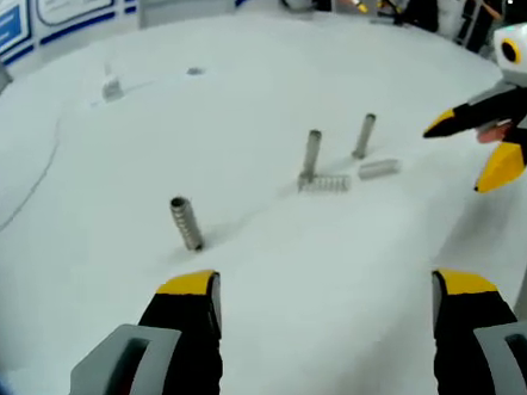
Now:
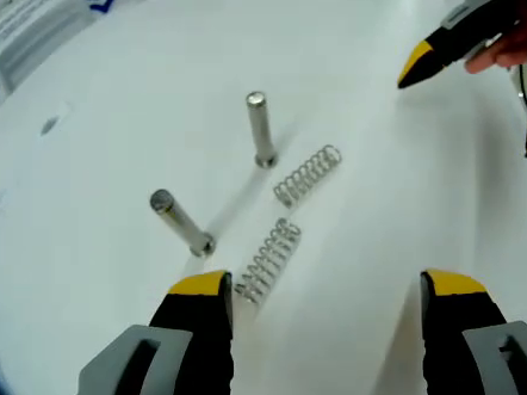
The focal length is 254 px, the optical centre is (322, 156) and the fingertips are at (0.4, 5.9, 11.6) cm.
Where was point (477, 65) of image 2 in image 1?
[486, 137]
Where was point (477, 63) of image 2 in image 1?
[486, 136]
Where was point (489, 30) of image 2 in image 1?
[501, 113]
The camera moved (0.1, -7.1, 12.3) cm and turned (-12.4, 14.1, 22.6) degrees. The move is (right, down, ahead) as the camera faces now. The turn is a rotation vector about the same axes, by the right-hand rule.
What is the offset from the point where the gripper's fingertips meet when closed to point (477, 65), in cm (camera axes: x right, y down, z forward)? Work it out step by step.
In image 1: (486, 137)
Lens distortion: too large to triangulate
Depth by eye ≈ 18.9 cm
Right of the camera ≈ 14.1 cm
Down from the camera ≈ -8.3 cm
From the fingertips = (right, down, depth) - fingertips = (14.1, -8.3, 18.9) - (0.4, 5.9, 11.6) = (13.7, -14.2, 7.3) cm
Between the fingers? no
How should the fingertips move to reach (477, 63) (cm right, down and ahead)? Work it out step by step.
In image 1: (486, 136)
Lens distortion: too large to triangulate
Depth by eye ≈ 18.8 cm
Right of the camera ≈ 14.1 cm
Down from the camera ≈ -8.4 cm
From the fingertips = (right, down, depth) - fingertips = (14.1, -8.4, 18.8) - (0.4, 5.9, 11.6) = (13.7, -14.3, 7.2) cm
Between the fingers? no
